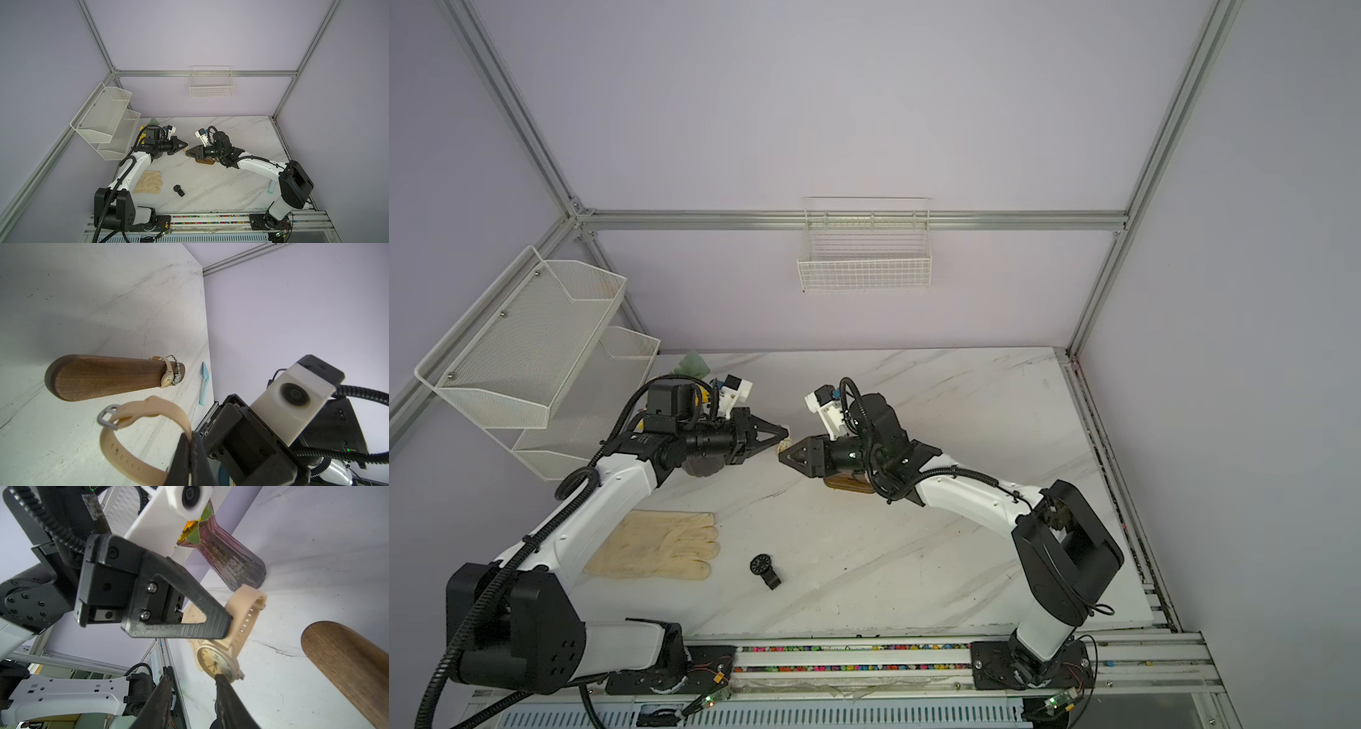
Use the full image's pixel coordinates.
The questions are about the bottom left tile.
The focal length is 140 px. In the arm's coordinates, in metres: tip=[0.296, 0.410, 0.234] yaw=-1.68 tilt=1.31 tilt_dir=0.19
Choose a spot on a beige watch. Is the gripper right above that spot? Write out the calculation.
Beige watch: pixel (214, 664)
Where the gripper would land: (299, 710)
Gap right in the picture ≈ 0.017 m (measured parallel to the ground, though from here the point appears left of the landing spot)
Gap up in the picture ≈ 0.008 m
Picture right, in the arm's axes = (cos(yaw), sin(yaw)) = (cos(-1.68), sin(-1.68)) = (-0.109, -0.994)
Picture up, in the arm's axes = (-sin(yaw), cos(yaw)) = (0.994, -0.109)
Move = gap right × picture right + gap up × picture up = 0.017 × (-0.109, -0.994) + 0.008 × (0.994, -0.109) = (0.006, -0.018) m
Target = tip + move = (0.296, 0.410) + (0.006, -0.018) = (0.302, 0.392) m
Length of the move = √(0.006² + (-0.018)²) = 0.019 m
Lined up (within 0.02 m)? 0.019 < 0.02, so yes
